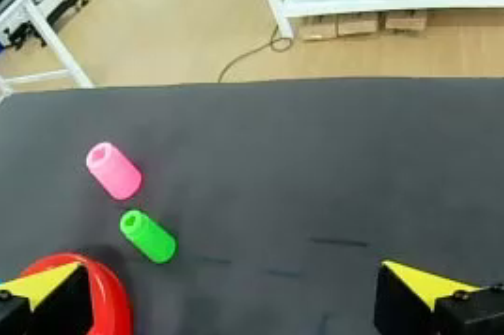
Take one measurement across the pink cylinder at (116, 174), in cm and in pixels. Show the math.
Actual size ≈ 6.6 cm
Opposite edges: (91, 149), (135, 193)
Apparent size = √((135 - 91)² + (193 - 149)²) = 62 px
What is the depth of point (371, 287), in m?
0.257
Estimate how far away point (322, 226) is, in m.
0.305
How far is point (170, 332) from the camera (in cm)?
28.8
